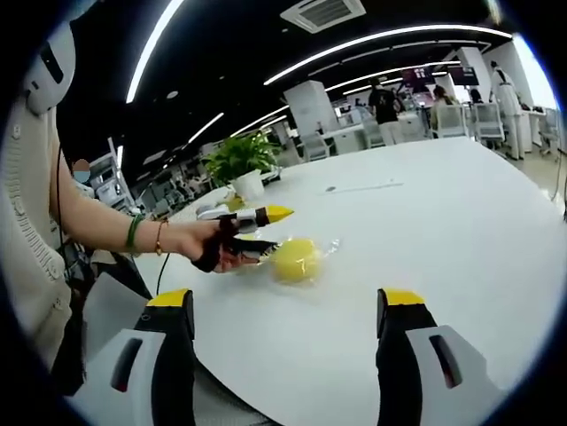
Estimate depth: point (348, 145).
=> approx. 2967mm
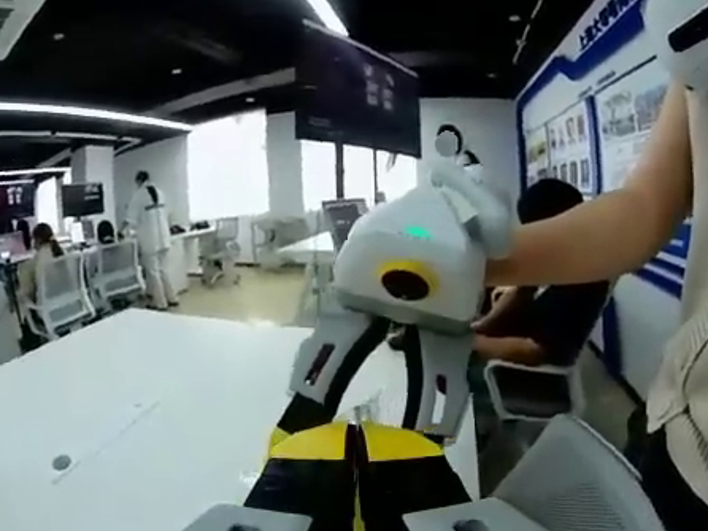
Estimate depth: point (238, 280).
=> approx. 4558mm
